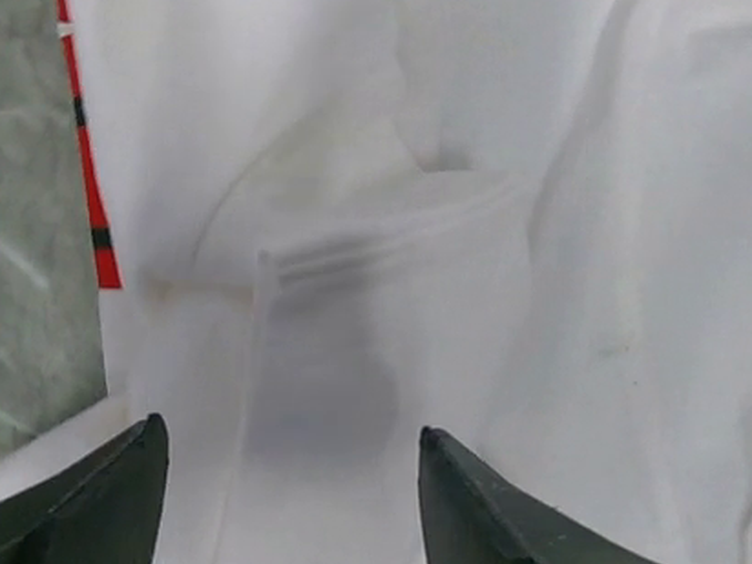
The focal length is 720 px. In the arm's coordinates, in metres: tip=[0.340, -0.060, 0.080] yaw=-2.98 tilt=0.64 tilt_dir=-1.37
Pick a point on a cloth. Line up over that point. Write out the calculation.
Cloth: at (342, 280)
Where the gripper would land: (309, 357)
Gap right in the picture ≈ 0.009 m
Gap up in the picture ≈ 0.031 m
Picture right, in the arm's axes = (cos(yaw), sin(yaw)) = (cos(-2.98), sin(-2.98)) = (-0.987, -0.161)
Picture up, in the arm's axes = (-sin(yaw), cos(yaw)) = (0.161, -0.987)
Move = gap right × picture right + gap up × picture up = 0.009 × (-0.987, -0.161) + 0.031 × (0.161, -0.987) = (-0.004, -0.032) m
Goal = tip + move = (0.340, -0.060) + (-0.004, -0.032) = (0.336, -0.092) m
Distance to move = √((-0.004)² + (-0.032)²) = 0.032 m
Lined up before the move (within 0.02 m)? 0.032 ≥ 0.02, so no
